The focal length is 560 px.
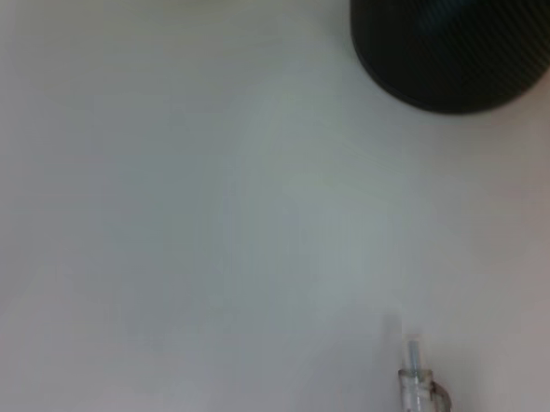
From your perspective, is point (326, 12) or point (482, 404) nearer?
point (482, 404)

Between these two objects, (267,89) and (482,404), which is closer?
(482,404)

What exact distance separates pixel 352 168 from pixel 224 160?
49mm

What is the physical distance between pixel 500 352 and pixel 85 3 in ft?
0.687

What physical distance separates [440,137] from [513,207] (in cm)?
3.5

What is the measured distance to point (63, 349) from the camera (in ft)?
0.689

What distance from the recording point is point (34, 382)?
8.23 inches

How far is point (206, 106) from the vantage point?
0.726ft

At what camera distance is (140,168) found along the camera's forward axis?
22.0cm

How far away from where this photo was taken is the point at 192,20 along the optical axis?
23.0 centimetres

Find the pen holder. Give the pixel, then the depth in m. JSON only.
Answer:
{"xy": [460, 41], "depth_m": 0.170}

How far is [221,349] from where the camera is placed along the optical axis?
0.202 metres

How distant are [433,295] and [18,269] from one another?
15.4 cm

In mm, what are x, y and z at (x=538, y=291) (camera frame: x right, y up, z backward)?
(89, -29, -190)

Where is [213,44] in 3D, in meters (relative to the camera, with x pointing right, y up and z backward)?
(-0.025, 0.065, -0.226)

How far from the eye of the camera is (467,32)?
0.545 ft

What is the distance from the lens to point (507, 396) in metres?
0.185
